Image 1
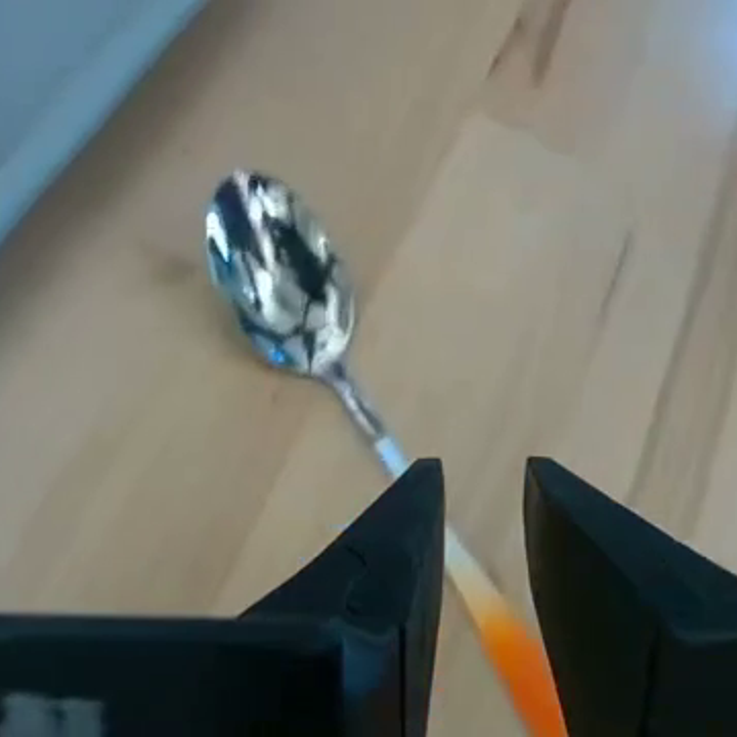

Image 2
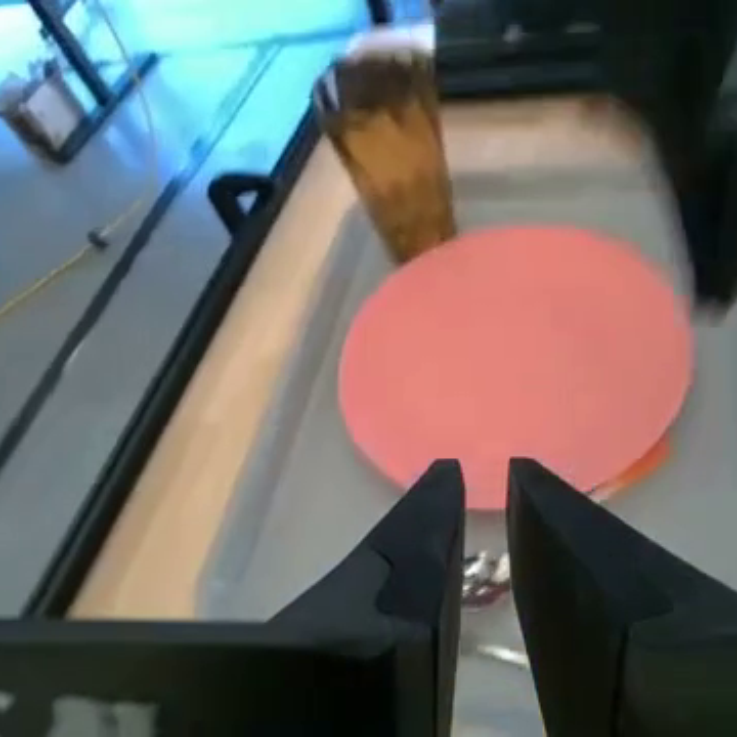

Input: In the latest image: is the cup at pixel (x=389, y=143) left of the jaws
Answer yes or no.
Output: yes
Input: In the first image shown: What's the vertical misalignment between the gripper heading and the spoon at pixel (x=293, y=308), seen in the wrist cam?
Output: 0.013 m up
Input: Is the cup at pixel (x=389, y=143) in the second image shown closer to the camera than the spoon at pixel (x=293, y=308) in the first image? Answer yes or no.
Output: no
